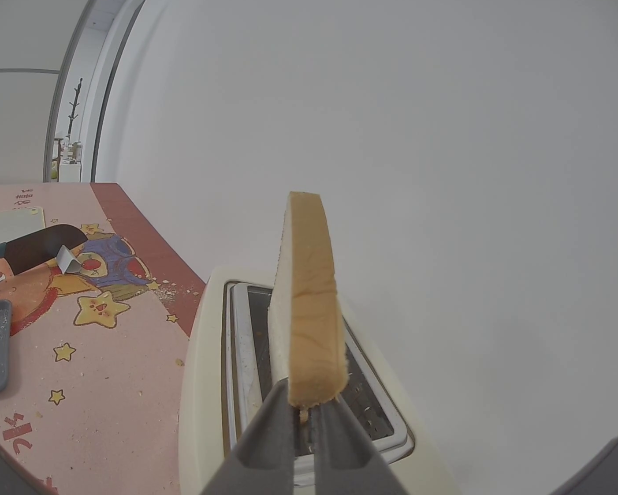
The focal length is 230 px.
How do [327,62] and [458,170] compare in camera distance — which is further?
[327,62]

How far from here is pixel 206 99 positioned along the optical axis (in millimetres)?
388

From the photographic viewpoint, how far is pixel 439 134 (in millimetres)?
192

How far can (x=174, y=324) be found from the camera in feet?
0.984

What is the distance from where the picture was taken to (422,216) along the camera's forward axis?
8.18 inches

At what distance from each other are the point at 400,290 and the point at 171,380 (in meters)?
0.280

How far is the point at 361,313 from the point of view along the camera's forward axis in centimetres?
24.7

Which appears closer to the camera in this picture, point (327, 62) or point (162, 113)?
point (327, 62)

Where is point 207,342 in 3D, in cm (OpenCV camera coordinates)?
(-5.7, 5.2, 11.4)

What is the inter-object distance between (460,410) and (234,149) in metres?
0.466

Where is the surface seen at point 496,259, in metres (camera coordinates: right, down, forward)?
(0.169, 0.009, 0.172)

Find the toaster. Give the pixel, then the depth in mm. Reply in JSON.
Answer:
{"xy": [236, 418], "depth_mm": 79}

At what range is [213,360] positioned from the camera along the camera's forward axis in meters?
0.104

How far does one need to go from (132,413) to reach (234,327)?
0.592 ft

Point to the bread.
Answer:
[307,302]

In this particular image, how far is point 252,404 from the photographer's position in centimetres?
8.7

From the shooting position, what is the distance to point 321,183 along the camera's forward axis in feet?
0.872

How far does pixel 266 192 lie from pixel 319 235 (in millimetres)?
258

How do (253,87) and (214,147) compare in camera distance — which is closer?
(253,87)
